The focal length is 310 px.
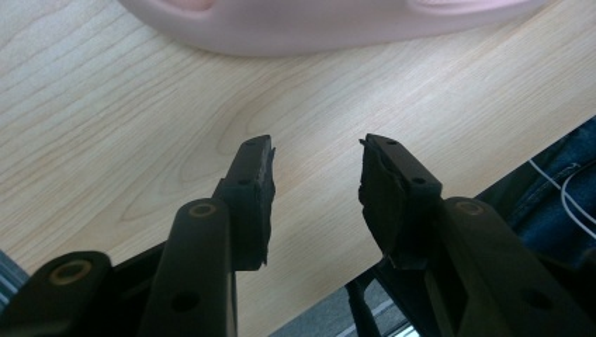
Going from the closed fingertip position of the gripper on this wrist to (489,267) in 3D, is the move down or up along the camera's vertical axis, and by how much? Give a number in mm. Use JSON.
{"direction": "down", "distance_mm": 23}

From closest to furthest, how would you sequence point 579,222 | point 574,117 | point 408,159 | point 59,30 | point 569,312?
point 569,312 → point 408,159 → point 59,30 → point 574,117 → point 579,222

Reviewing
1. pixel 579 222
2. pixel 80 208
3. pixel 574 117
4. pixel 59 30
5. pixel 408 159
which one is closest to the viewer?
pixel 408 159

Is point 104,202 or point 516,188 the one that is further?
point 516,188

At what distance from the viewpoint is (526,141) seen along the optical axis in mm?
210

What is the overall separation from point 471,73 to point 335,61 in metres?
0.090

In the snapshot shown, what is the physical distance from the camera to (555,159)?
9.75 inches

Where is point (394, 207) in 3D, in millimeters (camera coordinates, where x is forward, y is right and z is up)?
(85, 27, -11)

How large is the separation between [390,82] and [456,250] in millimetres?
147

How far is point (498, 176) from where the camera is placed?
21.4cm

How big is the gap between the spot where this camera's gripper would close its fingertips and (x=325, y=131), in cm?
8.9

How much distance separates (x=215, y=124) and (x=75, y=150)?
84mm

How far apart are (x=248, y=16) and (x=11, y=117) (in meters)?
0.147

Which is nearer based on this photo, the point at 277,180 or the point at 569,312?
the point at 569,312

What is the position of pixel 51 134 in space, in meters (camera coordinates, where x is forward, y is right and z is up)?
(0.177, -0.144, 0.020)

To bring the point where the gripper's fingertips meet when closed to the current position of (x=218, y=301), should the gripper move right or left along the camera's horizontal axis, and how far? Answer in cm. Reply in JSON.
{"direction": "left", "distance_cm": 1.8}

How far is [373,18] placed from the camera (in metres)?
0.182

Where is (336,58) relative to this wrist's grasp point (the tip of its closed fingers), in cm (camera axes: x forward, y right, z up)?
(7.7, 1.9, 6.3)

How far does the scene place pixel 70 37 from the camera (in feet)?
0.548

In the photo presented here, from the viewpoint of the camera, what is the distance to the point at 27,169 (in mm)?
179

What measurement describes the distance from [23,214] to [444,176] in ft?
0.888

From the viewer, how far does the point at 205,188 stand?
7.63 inches

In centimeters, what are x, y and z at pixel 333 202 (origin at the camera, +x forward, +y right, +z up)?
(20.5, 2.4, -2.3)

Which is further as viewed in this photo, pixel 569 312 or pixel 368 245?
pixel 368 245

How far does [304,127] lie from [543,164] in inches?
8.18

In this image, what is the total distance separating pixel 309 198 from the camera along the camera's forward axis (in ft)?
0.664

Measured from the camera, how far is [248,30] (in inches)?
6.93
